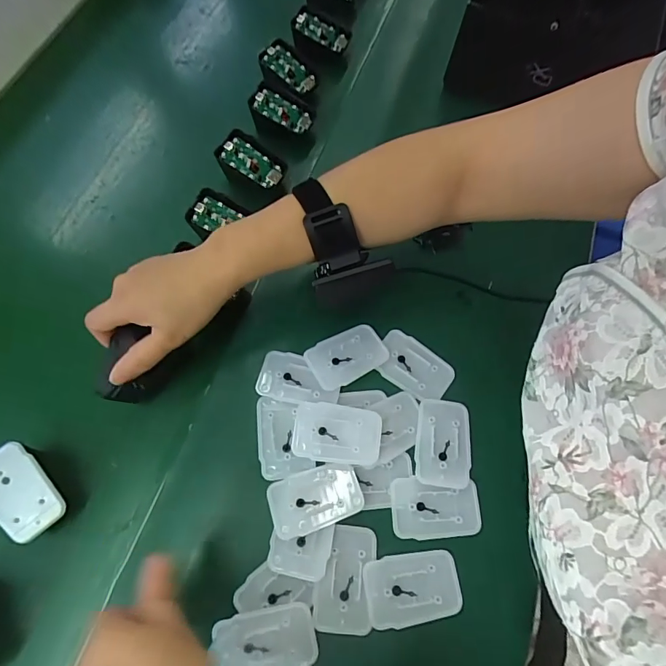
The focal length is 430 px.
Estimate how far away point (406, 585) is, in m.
0.313
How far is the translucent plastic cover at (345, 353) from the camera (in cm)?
38.1
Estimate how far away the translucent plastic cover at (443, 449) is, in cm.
35.5
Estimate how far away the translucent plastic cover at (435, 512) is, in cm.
33.6
